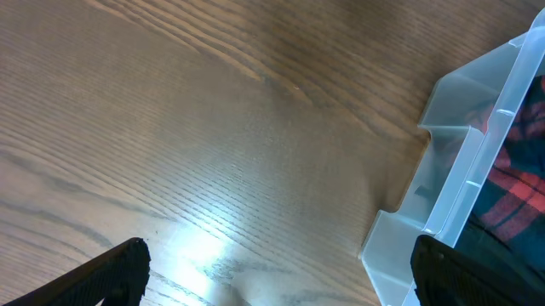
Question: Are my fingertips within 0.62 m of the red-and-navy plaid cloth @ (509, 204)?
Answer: yes

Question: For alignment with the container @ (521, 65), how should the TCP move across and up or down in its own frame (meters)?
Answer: right: 0.158 and up: 0.046

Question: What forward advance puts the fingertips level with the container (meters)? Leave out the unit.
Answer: 0.112

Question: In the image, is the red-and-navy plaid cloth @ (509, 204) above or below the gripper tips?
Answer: above

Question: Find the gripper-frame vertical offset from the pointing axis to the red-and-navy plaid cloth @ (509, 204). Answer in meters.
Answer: down: 0.074

